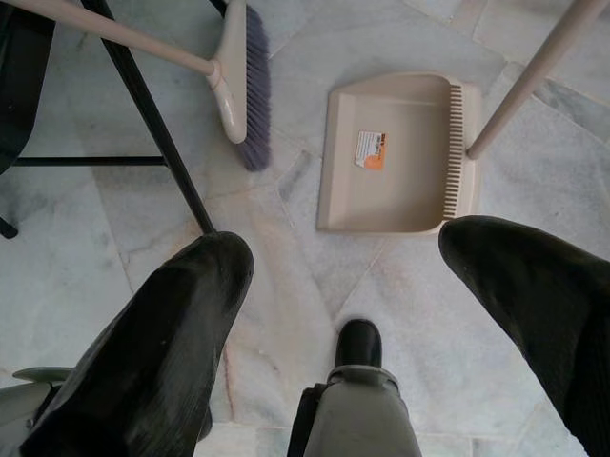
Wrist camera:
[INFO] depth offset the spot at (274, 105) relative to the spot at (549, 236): 616 mm
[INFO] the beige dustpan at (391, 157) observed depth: 645 mm
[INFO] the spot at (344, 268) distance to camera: 652 mm
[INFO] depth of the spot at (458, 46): 662 mm
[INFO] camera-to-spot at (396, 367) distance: 627 mm
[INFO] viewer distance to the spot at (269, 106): 692 mm
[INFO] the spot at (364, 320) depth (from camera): 640 mm
